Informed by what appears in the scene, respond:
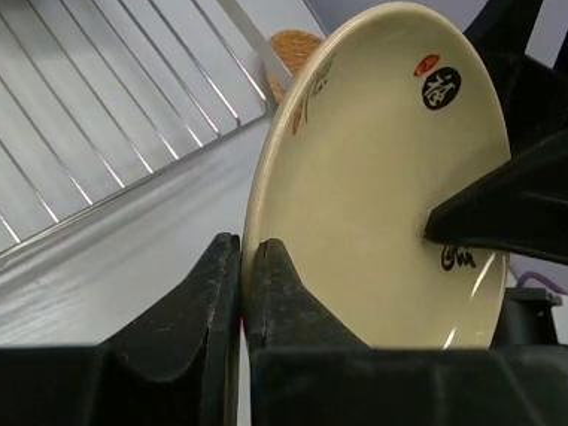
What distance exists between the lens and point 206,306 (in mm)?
98

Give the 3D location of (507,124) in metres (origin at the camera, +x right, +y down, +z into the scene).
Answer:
(0.109, -0.043, 0.284)

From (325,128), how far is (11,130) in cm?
30.9

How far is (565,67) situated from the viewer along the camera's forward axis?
0.865 ft

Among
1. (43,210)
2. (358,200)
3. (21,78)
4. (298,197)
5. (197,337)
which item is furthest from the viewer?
(21,78)

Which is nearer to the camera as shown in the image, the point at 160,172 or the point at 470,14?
the point at 160,172

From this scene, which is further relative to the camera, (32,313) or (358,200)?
(32,313)

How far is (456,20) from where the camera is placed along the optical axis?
2.375ft

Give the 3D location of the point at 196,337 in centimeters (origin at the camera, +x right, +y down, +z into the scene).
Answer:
(-1.3, 1.8, 8.5)

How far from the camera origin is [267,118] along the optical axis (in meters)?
0.594

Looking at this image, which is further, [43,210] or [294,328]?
[43,210]

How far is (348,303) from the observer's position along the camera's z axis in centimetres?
18.0

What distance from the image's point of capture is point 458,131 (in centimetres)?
21.2

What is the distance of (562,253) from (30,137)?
345 mm

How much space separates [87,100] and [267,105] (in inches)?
8.04

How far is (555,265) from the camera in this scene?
0.744m

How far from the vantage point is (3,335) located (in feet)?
1.109

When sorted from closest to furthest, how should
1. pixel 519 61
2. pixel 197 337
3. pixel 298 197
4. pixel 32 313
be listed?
pixel 197 337, pixel 298 197, pixel 519 61, pixel 32 313

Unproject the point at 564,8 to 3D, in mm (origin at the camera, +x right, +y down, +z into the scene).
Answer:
(319, -233, 653)

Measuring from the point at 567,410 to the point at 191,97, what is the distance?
1.710 feet

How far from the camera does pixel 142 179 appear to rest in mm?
443

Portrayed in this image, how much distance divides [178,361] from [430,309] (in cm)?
15.4

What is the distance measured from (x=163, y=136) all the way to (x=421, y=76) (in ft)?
1.088
